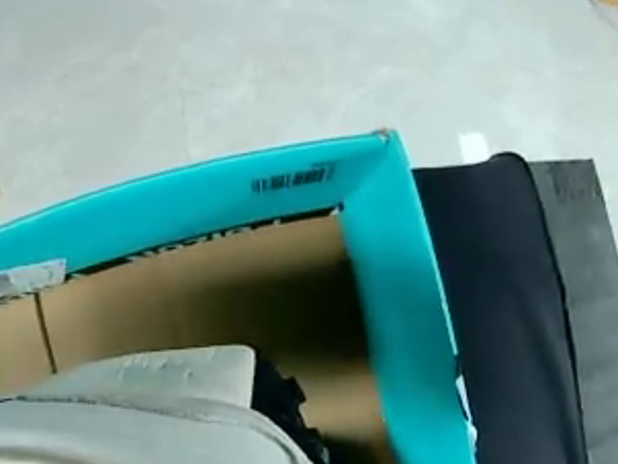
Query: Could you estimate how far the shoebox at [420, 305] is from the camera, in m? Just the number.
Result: 0.198
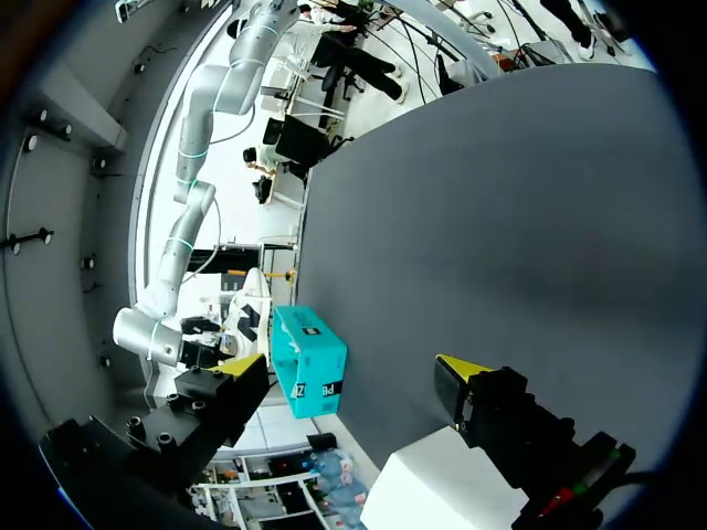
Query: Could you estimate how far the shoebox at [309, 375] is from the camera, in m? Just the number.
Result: 0.648
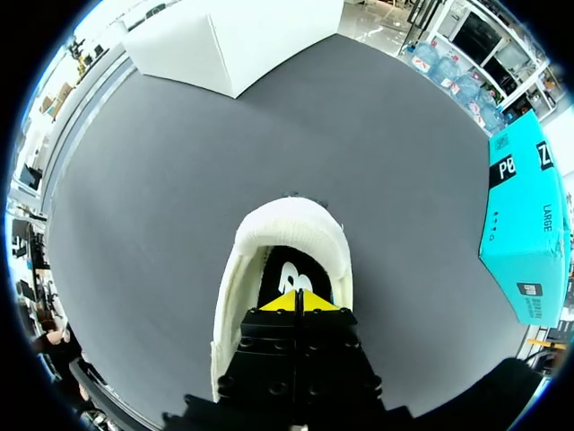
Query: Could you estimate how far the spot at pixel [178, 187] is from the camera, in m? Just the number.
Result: 0.183
